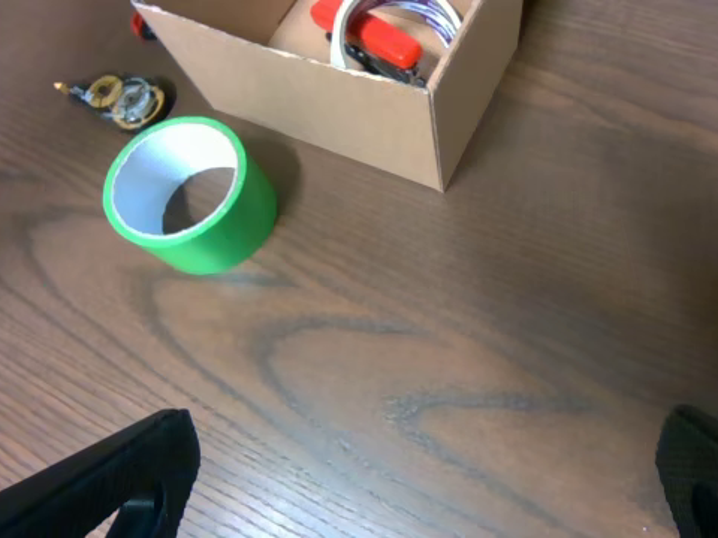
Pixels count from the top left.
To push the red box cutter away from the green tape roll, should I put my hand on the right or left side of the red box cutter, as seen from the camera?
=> left
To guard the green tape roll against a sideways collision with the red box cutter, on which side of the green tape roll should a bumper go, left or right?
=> right
